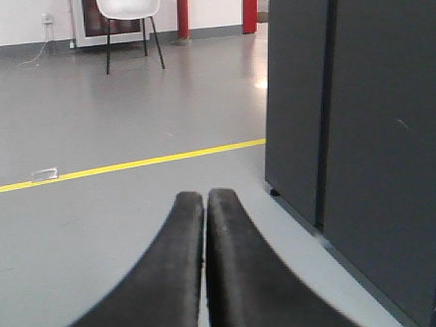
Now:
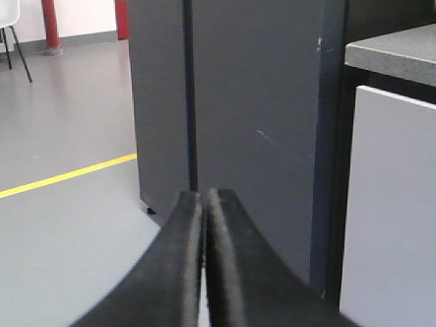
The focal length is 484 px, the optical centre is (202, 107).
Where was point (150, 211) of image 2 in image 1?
[273, 192]
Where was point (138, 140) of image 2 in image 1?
[268, 125]
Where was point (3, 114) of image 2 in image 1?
[140, 95]
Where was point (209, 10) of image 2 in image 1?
[355, 1]
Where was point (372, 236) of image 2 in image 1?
out of view
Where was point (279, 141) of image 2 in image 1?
[419, 131]
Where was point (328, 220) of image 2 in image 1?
out of view
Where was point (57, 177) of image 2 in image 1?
[188, 154]
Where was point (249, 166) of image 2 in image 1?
[384, 155]
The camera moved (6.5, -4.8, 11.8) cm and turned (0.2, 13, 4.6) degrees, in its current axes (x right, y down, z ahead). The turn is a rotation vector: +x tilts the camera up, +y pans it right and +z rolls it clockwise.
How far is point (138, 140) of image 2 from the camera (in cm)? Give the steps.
Match in image 1: (268, 125)
Lens distortion: small
Without the rotation = (268, 125) rotated by (-0.2, -13, -4.6) degrees = (159, 126)
Disparity in x = 159 − 138 = 21 px
Pixels from centre = 159 − 202 = -43 px
Depth = (focal length × move right − pixels from centre × move ahead) ÷ disparity = (484 × 6.5 − (-43) × 11.8) ÷ 21 = (3146 − (-507.4)) ÷ 21 = 3653.4 ÷ 21 = 174.0 cm
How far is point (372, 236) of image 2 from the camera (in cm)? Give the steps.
Match in image 1: out of view, so can't triangulate
Depth by eye ≈ 93.0 cm
